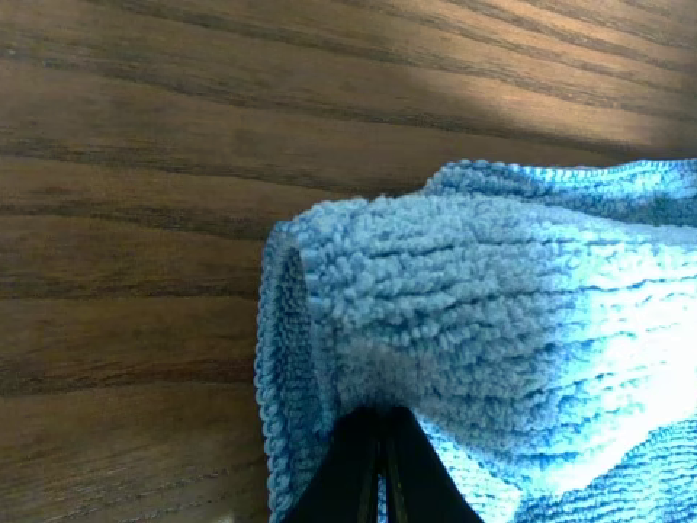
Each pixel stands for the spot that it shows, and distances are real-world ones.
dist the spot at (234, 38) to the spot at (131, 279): 44 millimeters
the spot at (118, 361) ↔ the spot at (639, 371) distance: 98 millimeters
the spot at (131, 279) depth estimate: 78 millimeters
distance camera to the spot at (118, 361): 79 millimeters
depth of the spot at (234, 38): 81 millimeters
